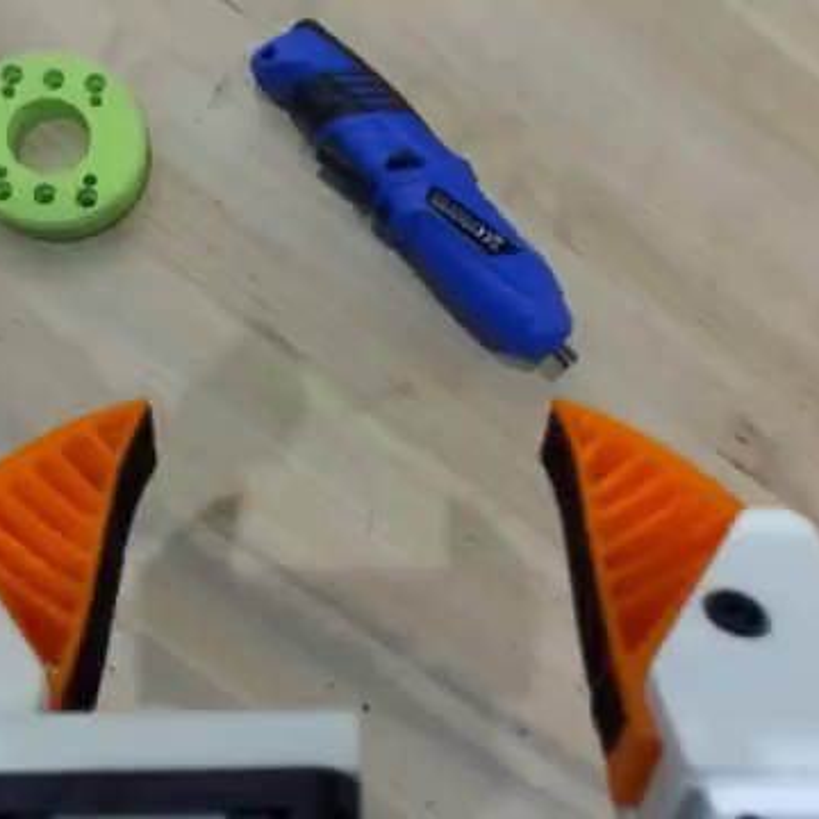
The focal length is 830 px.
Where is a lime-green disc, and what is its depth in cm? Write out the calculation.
Pixel: (39, 87)
Endpoints: (51, 53), (51, 237)
Apparent span = 237 - 53 = 184 px
Real span ~ 8.9 cm
Depth = focal length * real span / apparent span = 830 * 8.9 / 184 = 40.1 cm
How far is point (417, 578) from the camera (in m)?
0.405
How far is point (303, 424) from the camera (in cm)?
40.8
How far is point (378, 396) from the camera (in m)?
0.415
